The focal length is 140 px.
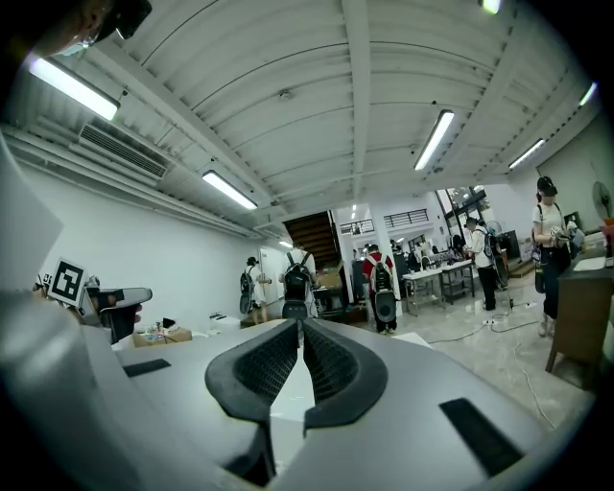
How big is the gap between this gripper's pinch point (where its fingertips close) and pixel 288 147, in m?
2.17

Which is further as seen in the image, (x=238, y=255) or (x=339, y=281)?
(x=238, y=255)

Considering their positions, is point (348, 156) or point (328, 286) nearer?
point (348, 156)

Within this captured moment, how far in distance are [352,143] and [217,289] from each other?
3698 mm

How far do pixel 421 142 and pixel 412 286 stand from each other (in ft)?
9.26

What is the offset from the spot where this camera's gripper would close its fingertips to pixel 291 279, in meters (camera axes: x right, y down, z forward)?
(-0.156, 0.334, 1.478)

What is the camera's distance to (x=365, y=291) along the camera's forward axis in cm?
265.0

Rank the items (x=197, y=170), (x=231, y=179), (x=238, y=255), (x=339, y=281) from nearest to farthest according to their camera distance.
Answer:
1. (x=197, y=170)
2. (x=231, y=179)
3. (x=339, y=281)
4. (x=238, y=255)

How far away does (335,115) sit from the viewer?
1337 millimetres

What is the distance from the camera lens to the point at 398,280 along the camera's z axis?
2894 mm

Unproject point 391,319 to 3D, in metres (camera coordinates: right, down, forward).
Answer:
(1.292, 1.127, 1.849)

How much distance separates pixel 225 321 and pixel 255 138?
9.940 ft

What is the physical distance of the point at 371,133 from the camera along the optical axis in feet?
5.29

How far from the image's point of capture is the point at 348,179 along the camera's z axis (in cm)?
270.5

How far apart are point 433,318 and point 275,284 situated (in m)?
4.80

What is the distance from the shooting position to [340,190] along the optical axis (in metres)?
3.05

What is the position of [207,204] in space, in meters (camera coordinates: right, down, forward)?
(-2.047, -0.840, 2.638)

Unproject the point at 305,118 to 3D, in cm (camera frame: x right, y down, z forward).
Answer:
(-0.3, -145.0, 135.0)

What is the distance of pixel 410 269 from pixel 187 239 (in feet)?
15.09

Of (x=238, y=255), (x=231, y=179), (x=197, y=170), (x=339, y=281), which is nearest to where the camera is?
(x=197, y=170)

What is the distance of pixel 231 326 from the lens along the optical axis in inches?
88.63

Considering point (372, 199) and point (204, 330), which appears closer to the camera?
point (204, 330)

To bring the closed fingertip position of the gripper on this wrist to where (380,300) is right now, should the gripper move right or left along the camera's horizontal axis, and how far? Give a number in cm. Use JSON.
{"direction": "right", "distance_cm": 109.0}

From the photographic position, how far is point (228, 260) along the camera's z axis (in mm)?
3325

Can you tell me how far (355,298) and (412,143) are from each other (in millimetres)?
3132

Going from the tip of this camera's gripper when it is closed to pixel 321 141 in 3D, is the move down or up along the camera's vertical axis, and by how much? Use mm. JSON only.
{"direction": "up", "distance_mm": 1460}

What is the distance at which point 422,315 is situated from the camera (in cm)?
213.3
